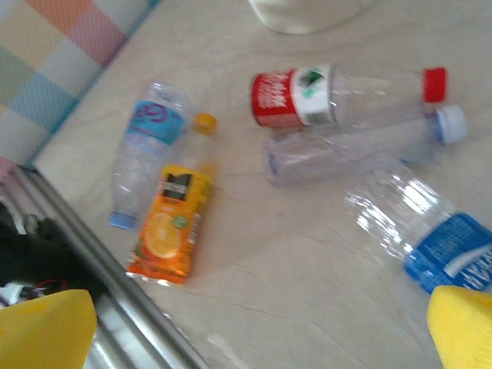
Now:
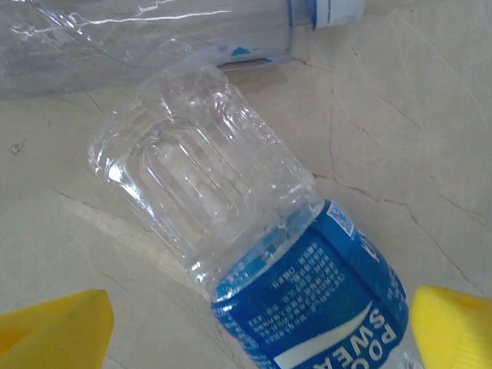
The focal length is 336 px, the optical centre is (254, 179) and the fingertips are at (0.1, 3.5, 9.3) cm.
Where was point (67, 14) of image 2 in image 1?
[337, 145]
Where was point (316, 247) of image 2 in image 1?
[460, 220]
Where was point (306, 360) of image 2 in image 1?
[461, 266]
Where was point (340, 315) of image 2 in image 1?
[476, 244]
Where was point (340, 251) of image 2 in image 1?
[472, 223]
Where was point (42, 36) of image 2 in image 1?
[326, 153]
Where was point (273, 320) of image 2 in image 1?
[442, 247]
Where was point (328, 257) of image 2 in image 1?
[467, 223]
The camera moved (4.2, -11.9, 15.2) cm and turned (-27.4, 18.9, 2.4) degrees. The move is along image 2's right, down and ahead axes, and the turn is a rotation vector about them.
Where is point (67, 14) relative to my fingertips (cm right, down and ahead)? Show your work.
Same point in image 1: (337, 145)
Lens distortion: small
Corrected for the turn = (337, 145) rotated by (27.4, -18.9, -2.4) degrees = (221, -40)
Shift in x = 221 - 67 = 154 px
Pixels from centre = 221 - 254 = -33 px
Depth = (focal length * move right - pixels from centre * move ahead) / shift = (336 * 4.2 - (-33) * 15.2) / 154 = (1411.2 - (-501.6)) / 154 = 1912.8 / 154 = 12.4 cm
Right of the camera = (x - centre x) * depth / focal length = (67 - 254) * 12.4 / 336 = -6.9 cm
Down from the camera = (y - centre y) * depth / focal length = (14 - 179) * 12.4 / 336 = -6.1 cm
Offset = (right, down, depth) - fingertips = (-6.9, -6.1, 12.4) - (0.1, 3.5, 9.3) = (-7.0, -9.6, 3.1) cm
Between the fingers? no
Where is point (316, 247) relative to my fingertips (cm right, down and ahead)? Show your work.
Same point in image 1: (460, 220)
Lens distortion: small
Corrected for the turn = (460, 220) rotated by (27.4, -18.9, -2.4) degrees = (333, 52)
Shift in y = 52 - 247 = -195 px
Pixels from centre = 52 - 179 = -127 px
Depth = (focal length * move down - pixels from centre * move ahead) / shift = (336 * (-11.9) - (-127) * 15.2) / (-195) = (-3998.4 - (-1930.4)) / (-195) = -2068 / (-195) = 10.6 cm
Right of the camera = (x - centre x) * depth / focal length = (316 - 254) * 10.6 / 336 = 2.0 cm
Down from the camera = (y - centre y) * depth / focal length = (247 - 179) * 10.6 / 336 = 2.1 cm
Offset = (right, down, depth) - fingertips = (2.0, 2.1, 10.6) - (0.1, 3.5, 9.3) = (1.9, -1.4, 1.3) cm
Between the fingers? no
